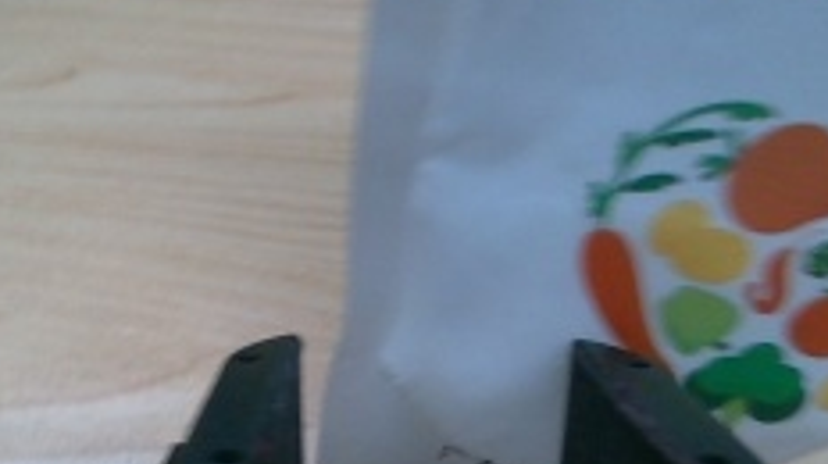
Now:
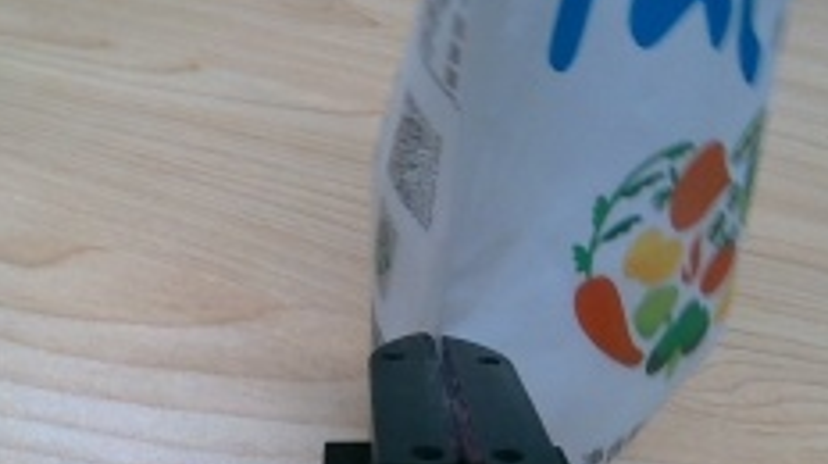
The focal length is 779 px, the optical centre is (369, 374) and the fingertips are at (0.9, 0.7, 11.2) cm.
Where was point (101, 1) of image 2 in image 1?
out of view
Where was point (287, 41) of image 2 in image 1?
[172, 26]
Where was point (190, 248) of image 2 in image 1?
[99, 297]
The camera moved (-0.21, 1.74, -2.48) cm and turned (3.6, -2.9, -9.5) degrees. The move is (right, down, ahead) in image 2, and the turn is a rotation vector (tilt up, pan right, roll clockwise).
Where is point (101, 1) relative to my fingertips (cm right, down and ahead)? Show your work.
Same point in image 1: out of view, so can't triangulate
Estimated depth ≈ 28.1 cm
Right of the camera ≈ -9.8 cm
Down from the camera ≈ -13.6 cm
Offset = (right, down, depth) − fingertips = (-9.8, -13.6, 28.1) − (0.9, 0.7, 11.2) = (-10.7, -14.3, 16.9) cm
Between the fingers? no
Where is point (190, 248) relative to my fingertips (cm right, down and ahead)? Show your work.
Same point in image 1: (99, 297)
Lens distortion: small
With the camera's turn undone = (99, 297) rotated by (-3.6, 2.9, 9.5) degrees = (156, 307)
Parallax in y = 307 − 248 = 59 px
Pixels from centre = 307 − 374 = -67 px
Depth = (focal length × move down − pixels from centre × move ahead) ÷ parallax = (779 × 1.74 − (-67) × (-2.48)) ÷ 59 = (1355.46 − 166.16) ÷ 59 = 1189.3 ÷ 59 = 20.2 cm
Right of the camera = (x − centre x) × depth ÷ focal length = (190 − 369) × 20.2 ÷ 779 = -4.6 cm
Down from the camera = (y − centre y) × depth ÷ focal length = (248 − 374) × 20.2 ÷ 779 = -3.3 cm
Offset = (right, down, depth) − fingertips = (-4.6, -3.3, 20.2) − (0.9, 0.7, 11.2) = (-5.5, -4.0, 9.0) cm
Between the fingers? no
